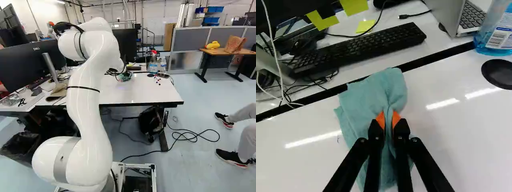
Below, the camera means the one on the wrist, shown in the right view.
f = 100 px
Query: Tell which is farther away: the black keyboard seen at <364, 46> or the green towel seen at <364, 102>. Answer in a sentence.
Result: The farther one is the black keyboard.
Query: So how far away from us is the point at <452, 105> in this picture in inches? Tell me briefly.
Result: Looks like 7.9 in.
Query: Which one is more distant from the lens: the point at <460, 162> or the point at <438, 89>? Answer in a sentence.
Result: The point at <438, 89> is the farther one.
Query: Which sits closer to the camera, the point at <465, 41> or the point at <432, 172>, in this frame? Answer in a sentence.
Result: The point at <432, 172> is closer to the camera.
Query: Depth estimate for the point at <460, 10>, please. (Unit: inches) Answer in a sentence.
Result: It's roughly 8.5 in from the lens.
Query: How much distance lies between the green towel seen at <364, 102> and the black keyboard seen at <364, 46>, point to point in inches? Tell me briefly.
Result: Just about 7.6 in.
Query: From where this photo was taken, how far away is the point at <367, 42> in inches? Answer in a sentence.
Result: That's 12.2 in.
